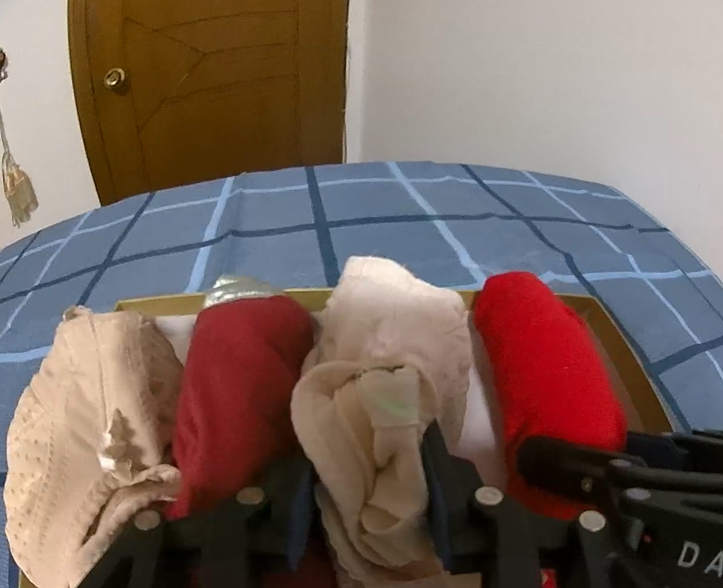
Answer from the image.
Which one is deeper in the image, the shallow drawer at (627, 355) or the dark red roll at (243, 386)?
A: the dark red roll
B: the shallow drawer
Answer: B
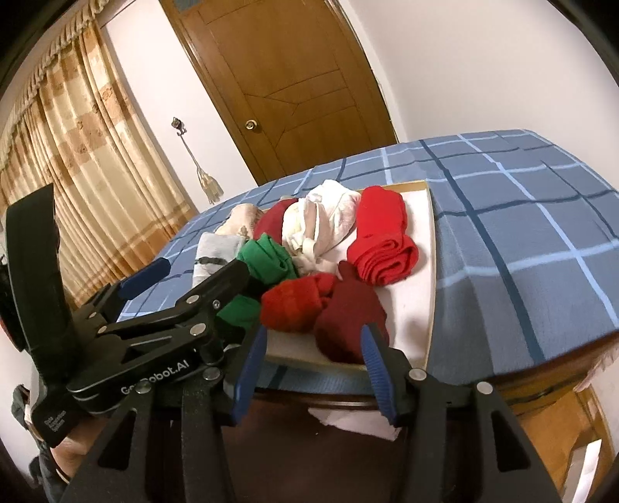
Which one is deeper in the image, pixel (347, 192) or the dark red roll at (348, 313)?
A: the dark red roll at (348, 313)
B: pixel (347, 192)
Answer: B
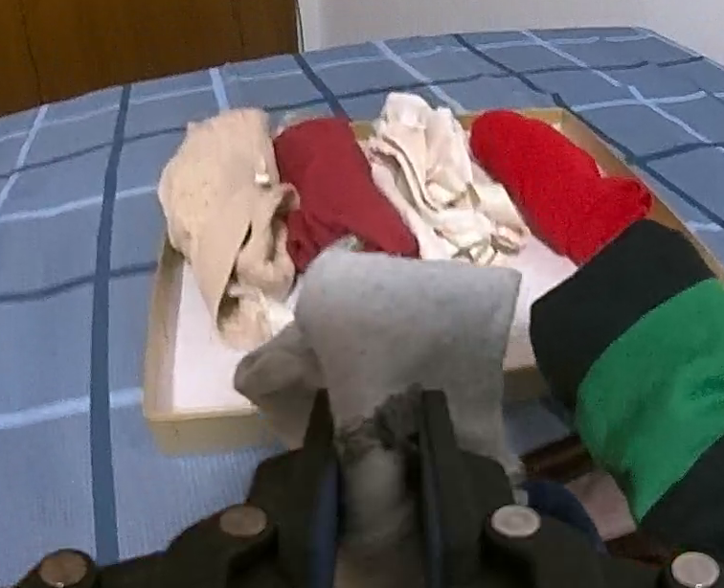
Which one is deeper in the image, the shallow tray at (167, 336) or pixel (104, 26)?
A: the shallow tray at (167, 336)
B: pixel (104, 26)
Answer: B
